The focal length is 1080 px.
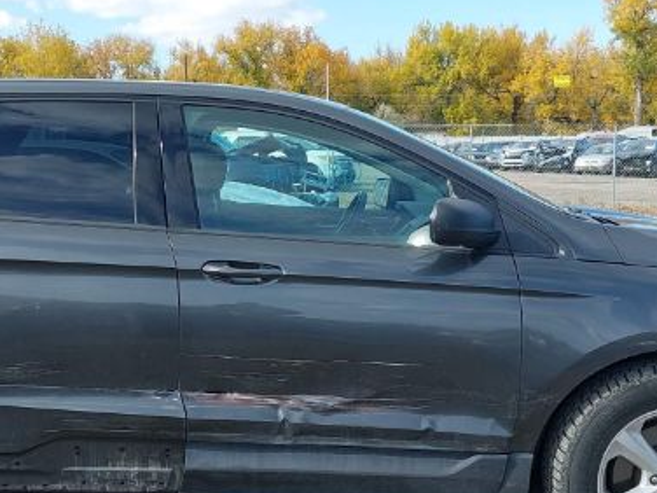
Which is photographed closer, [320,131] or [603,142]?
[320,131]

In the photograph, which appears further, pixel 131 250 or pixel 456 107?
pixel 456 107

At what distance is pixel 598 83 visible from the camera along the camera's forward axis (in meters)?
69.7

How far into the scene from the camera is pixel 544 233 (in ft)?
12.5

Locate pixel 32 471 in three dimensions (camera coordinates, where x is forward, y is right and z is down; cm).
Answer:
(362, -102, 78)

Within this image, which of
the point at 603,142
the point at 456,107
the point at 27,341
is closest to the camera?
the point at 27,341

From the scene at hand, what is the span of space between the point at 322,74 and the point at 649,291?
2720 inches

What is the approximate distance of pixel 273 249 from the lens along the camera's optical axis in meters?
3.63

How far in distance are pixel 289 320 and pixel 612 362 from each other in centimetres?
110

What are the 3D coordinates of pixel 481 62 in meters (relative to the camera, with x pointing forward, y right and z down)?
(73.13, 10.06, -12.22)

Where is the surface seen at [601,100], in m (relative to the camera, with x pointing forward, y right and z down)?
(70.86, 17.34, -9.28)

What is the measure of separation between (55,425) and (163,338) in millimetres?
481

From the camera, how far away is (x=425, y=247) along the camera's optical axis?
371cm

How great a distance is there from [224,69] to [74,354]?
229ft

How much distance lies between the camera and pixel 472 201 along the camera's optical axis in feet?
12.3

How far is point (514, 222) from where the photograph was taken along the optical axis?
3789mm

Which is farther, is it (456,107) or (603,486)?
(456,107)

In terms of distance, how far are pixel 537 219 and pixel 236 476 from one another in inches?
53.9

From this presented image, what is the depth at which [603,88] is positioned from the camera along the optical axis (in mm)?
69539

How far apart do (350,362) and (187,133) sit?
3.27ft

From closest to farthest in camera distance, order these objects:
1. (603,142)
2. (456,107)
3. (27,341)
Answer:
(27,341) → (603,142) → (456,107)

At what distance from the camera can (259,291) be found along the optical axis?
357 centimetres

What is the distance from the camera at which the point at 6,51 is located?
237 ft
